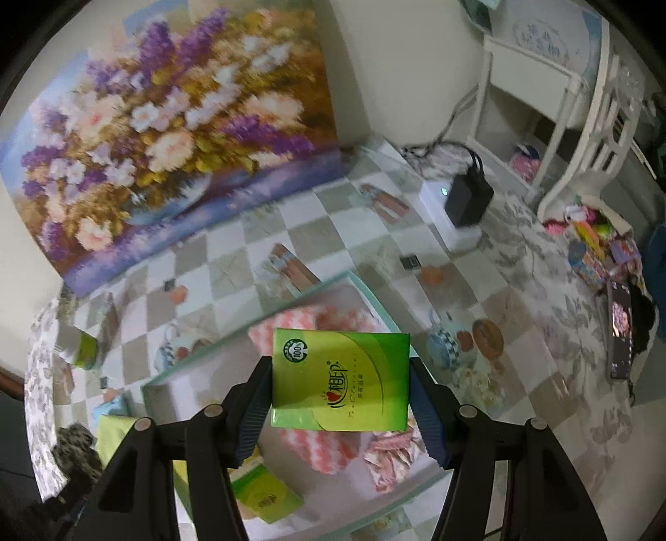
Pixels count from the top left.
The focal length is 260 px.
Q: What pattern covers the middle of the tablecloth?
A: A checkered pattern
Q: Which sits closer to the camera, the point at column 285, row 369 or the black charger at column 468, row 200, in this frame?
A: the point at column 285, row 369
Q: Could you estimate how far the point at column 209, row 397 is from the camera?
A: 252 mm
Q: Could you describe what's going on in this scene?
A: A black gripper is holding a green and yellow packet over a shallow tray on a table with a checkered cloth. The tray has pink and white cloth-like items and another green and yellow packet in it. A colorful flower painting leans against the wall behind, and a white chair stands off to the right.
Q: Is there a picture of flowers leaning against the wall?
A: Yes, there is.
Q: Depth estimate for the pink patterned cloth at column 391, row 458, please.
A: 194 mm
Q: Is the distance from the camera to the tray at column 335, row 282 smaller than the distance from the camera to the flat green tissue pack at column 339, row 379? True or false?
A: false
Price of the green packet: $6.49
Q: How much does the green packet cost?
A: $6.49
